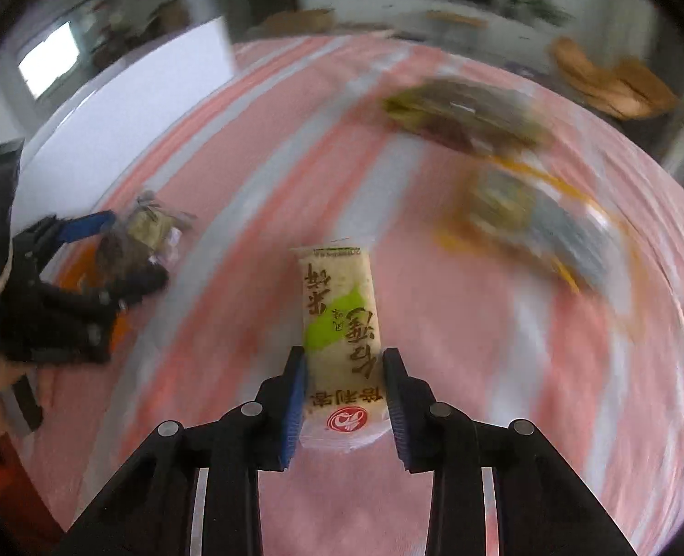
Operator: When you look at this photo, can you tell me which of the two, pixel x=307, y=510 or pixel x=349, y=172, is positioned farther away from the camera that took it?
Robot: pixel x=349, y=172
